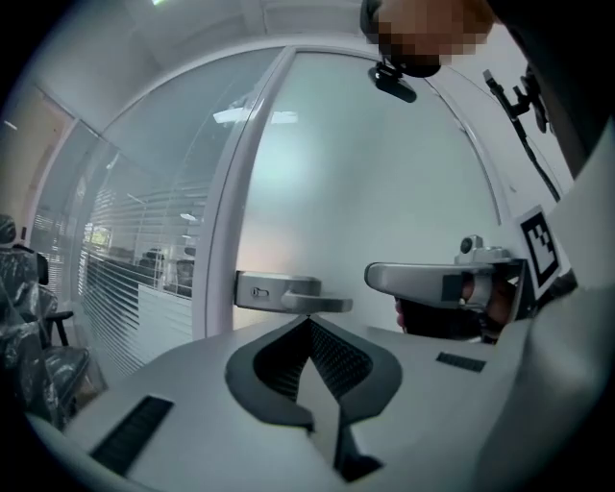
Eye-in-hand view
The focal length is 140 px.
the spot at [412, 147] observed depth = 80.0 cm
